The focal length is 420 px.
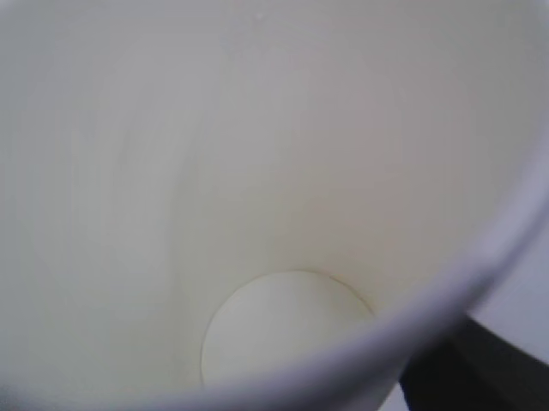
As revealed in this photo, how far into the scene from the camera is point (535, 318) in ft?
0.766

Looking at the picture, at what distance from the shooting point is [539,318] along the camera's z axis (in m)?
0.234

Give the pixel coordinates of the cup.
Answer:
(257, 154)
